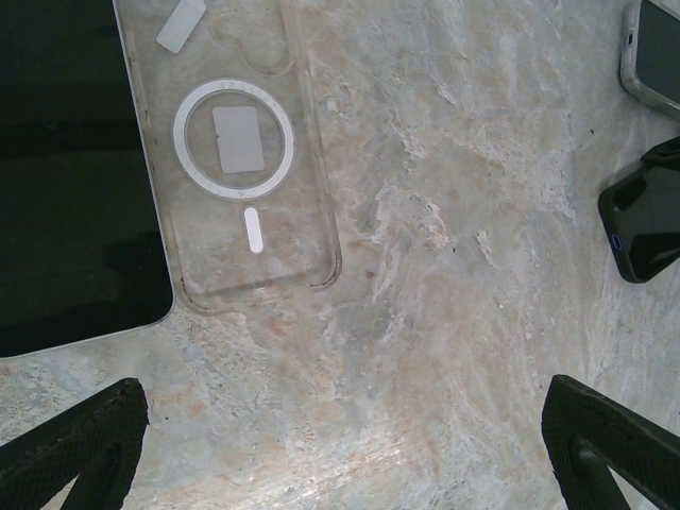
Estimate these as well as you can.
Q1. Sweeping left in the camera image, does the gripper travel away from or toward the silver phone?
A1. away from

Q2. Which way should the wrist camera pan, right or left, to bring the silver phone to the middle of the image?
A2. right

